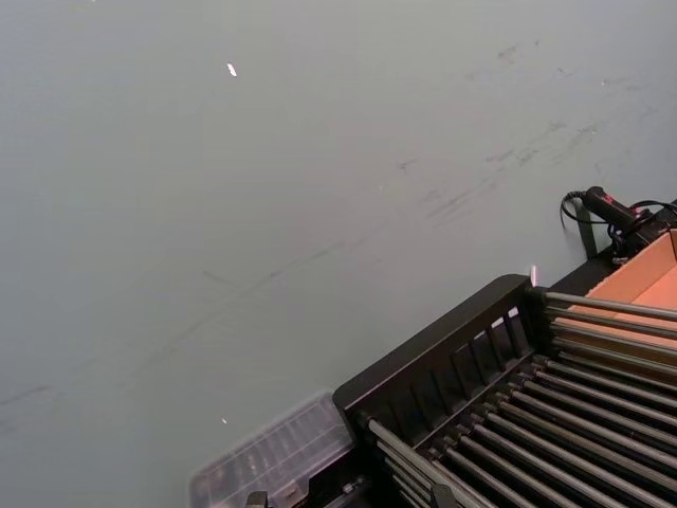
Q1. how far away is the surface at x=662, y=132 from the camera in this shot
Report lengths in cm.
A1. About 60.7cm.

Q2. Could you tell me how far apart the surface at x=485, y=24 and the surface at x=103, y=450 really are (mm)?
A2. About 562mm.

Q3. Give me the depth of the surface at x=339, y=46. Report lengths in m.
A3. About 0.368m.

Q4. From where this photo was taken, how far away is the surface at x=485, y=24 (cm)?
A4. About 42.8cm.

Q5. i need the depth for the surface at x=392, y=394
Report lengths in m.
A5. About 0.372m.

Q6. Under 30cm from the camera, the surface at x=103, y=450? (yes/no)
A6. No.

